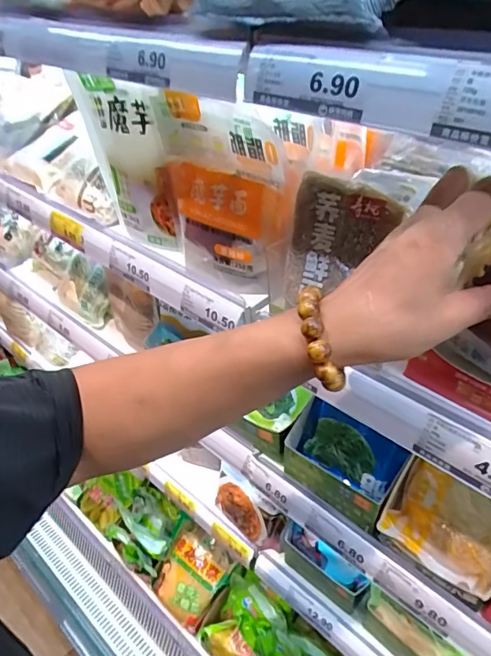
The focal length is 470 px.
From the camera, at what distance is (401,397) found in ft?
1.293

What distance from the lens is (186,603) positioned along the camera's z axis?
3.219 feet

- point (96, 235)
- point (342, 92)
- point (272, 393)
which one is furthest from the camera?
point (96, 235)

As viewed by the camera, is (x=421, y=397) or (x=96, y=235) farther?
(x=96, y=235)

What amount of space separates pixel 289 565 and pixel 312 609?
73 millimetres

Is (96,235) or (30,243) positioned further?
(30,243)

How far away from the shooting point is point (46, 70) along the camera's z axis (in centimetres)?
94.4

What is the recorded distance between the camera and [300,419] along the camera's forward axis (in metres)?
0.599

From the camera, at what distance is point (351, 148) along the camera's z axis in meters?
0.523

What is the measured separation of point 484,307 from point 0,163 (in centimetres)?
86.0

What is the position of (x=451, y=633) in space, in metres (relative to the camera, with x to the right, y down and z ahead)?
(0.219, 0.324, 0.495)

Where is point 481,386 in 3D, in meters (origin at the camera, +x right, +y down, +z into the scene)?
(0.179, 0.045, 0.353)

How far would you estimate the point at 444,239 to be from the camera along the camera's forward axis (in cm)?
27.7

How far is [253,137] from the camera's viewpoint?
1.370ft

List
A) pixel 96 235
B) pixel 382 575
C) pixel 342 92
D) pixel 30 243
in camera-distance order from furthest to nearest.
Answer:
1. pixel 30 243
2. pixel 96 235
3. pixel 382 575
4. pixel 342 92

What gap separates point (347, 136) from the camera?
0.536m

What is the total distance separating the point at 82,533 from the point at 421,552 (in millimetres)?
973

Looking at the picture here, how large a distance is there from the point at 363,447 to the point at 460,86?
1.358ft

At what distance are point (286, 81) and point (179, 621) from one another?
1042 millimetres

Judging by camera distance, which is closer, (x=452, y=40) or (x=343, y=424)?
(x=452, y=40)

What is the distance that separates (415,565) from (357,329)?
35.2 centimetres

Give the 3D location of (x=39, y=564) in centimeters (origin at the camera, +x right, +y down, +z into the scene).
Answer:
(-53.2, 61.2, 120.7)

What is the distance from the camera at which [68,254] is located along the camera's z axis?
961 millimetres
